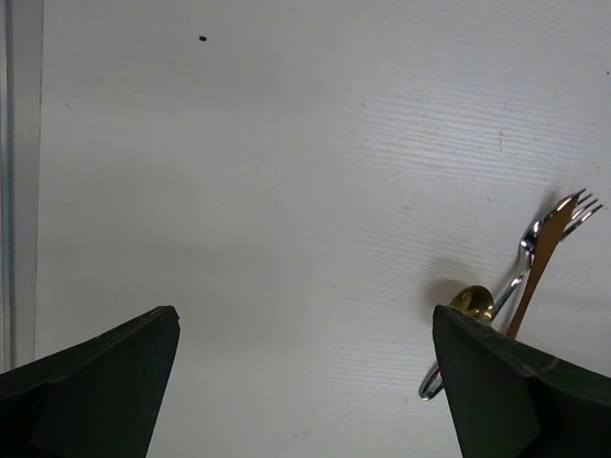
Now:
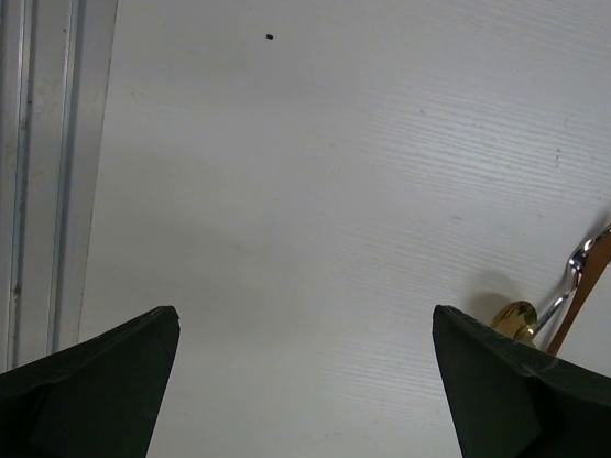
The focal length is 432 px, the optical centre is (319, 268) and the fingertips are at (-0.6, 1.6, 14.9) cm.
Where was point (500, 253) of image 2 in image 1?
[452, 240]
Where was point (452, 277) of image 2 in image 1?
[407, 266]
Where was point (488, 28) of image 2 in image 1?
[421, 17]
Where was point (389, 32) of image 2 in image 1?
[325, 27]
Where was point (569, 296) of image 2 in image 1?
[524, 277]
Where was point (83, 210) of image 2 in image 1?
[29, 226]
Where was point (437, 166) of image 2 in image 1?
[383, 158]
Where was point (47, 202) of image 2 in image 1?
out of view
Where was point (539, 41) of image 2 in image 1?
[473, 27]
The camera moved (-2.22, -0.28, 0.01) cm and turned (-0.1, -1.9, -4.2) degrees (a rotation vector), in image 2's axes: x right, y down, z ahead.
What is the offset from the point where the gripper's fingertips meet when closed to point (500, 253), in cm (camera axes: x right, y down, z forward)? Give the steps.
In image 1: (452, 240)
Lens distortion: small
With the camera's turn undone = (452, 240) rotated by (0.1, 1.9, 4.2) degrees = (470, 249)
Shift in x = 470 - 500 = -30 px
Pixels from centre = 470 - 319 = 151 px
Depth = (focal length * move right - pixels from centre * move ahead) / shift = (432 * (-2.22) - 151 * 0.01) / (-30) = (-959.04 - 1.51) / (-30) = -960.55 / (-30) = 32.0 cm
Right of the camera = (x - centre x) * depth / focal length = (500 - 319) * 32.0 / 432 = 13.4 cm
Down from the camera = (y - centre y) * depth / focal length = (253 - 268) * 32.0 / 432 = -1.1 cm
From the fingertips = (right, down, depth) - fingertips = (13.4, -1.1, 32.0) - (-0.6, 1.6, 14.9) = (14.0, -2.7, 17.1) cm
If I closed now, would that point be between the fingertips? no
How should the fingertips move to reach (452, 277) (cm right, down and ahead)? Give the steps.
In image 1: (407, 266)
Lens distortion: small
With the camera's turn undone = (407, 266) rotated by (0.1, 1.9, 4.2) degrees = (422, 272)
Shift in x = 422 - 452 = -30 px
Pixels from centre = 422 - 319 = 103 px
Depth = (focal length * move right - pixels from centre * move ahead) / shift = (432 * (-2.22) - 103 * 0.01) / (-30) = (-959.04 - 1.03) / (-30) = -960.07 / (-30) = 32.0 cm
Right of the camera = (x - centre x) * depth / focal length = (452 - 319) * 32.0 / 432 = 9.9 cm
Down from the camera = (y - centre y) * depth / focal length = (277 - 268) * 32.0 / 432 = 0.7 cm
From the fingertips = (right, down, depth) - fingertips = (9.9, 0.7, 32.0) - (-0.6, 1.6, 14.9) = (10.5, -0.9, 17.1) cm
If I closed now, would that point be between the fingertips? no
